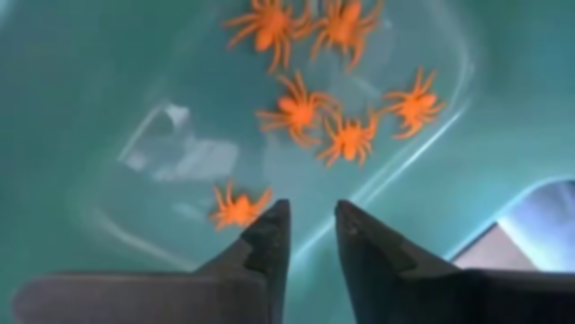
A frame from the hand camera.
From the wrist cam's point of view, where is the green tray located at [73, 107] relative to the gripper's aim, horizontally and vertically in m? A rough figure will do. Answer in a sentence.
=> To center the green tray located at [73, 107] on the tool axis, the gripper moves 0.09m to the left and 0.04m up.
